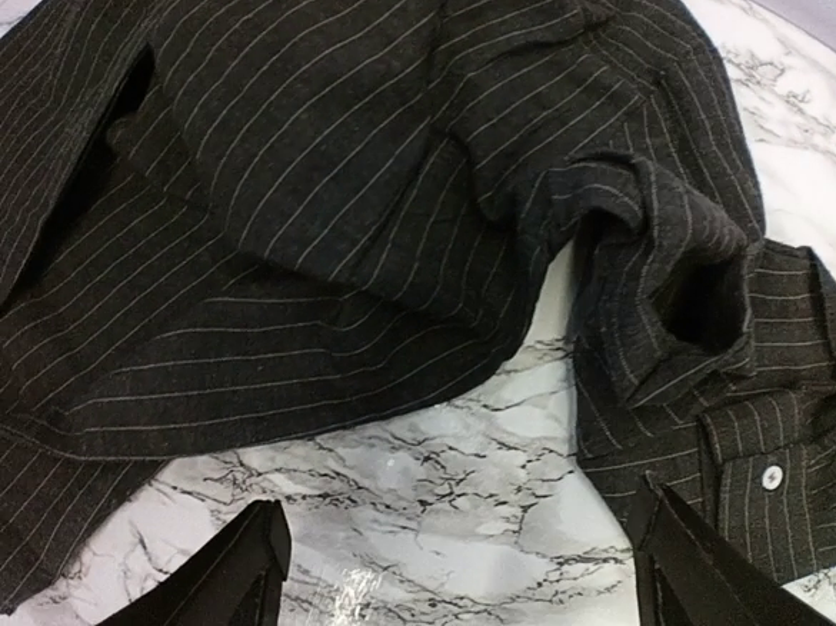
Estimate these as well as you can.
In the image, is the pinstriped cloth at (300, 167) down or up with respect to the pale button at (773, 475)?
Answer: Up
Which direction, right or left, gets the pinstriped cloth at (300, 167) over to the pale button at (773, 475)?
Answer: Right
